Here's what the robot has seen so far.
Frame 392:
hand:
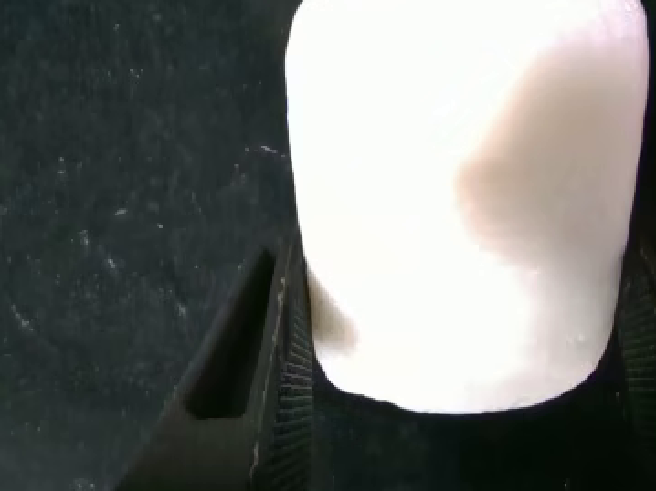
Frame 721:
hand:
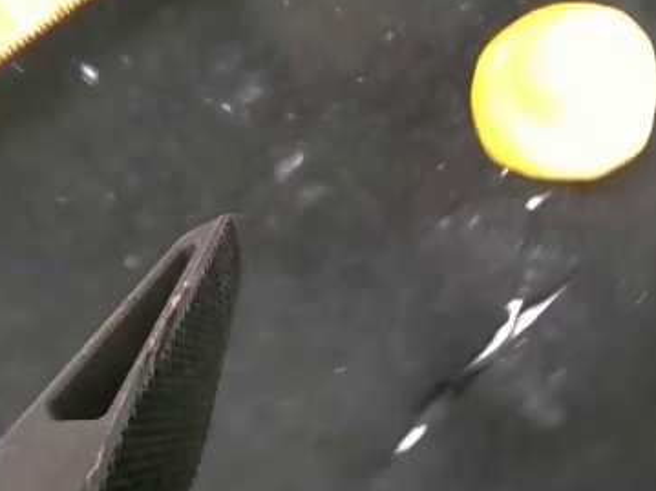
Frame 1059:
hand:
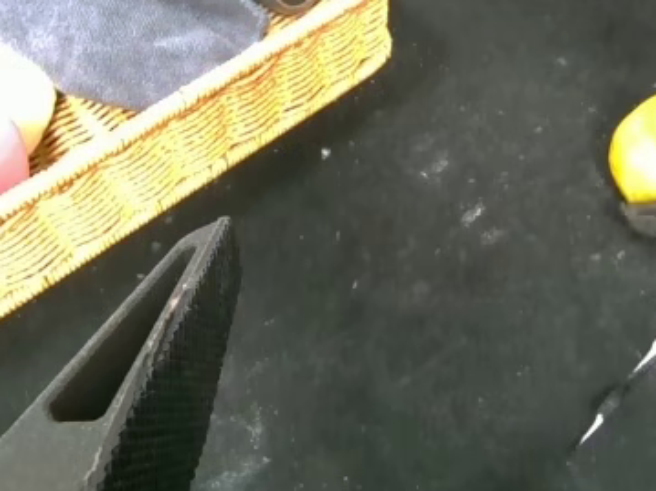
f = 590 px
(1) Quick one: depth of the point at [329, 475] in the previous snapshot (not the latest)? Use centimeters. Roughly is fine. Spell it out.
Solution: twenty-four centimetres
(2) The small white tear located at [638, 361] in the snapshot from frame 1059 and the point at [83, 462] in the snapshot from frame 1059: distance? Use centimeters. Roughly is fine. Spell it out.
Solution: twenty-seven centimetres
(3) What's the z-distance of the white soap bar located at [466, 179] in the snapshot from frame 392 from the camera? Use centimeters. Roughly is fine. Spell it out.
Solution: ten centimetres
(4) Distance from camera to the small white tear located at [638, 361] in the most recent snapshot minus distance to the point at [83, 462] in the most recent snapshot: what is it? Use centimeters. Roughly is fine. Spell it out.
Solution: twenty centimetres
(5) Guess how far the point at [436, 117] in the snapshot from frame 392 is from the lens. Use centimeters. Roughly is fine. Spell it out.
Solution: nine centimetres
